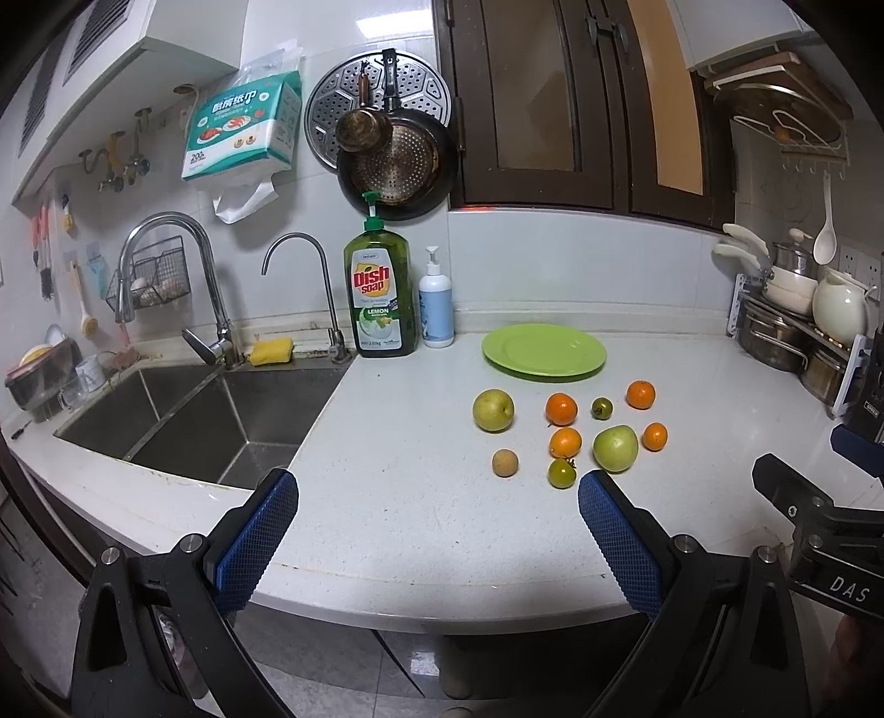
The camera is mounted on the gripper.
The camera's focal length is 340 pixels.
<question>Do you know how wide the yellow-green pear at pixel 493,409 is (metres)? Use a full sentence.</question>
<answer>Width-wise, the yellow-green pear at pixel 493,409 comes in at 0.050 metres.</answer>
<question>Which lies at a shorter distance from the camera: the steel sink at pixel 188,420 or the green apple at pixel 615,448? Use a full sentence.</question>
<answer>The steel sink at pixel 188,420 and the green apple at pixel 615,448 differ in depth, and the closer of them is the green apple.</answer>
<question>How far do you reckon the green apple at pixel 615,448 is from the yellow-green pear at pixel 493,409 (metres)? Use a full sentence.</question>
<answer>In the real scene, the green apple at pixel 615,448 and the yellow-green pear at pixel 493,409 are separated by 0.141 metres, point to point.</answer>
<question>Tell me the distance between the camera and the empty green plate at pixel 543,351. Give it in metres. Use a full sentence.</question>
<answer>The empty green plate at pixel 543,351 appears at a camera distance of 0.581 metres.</answer>
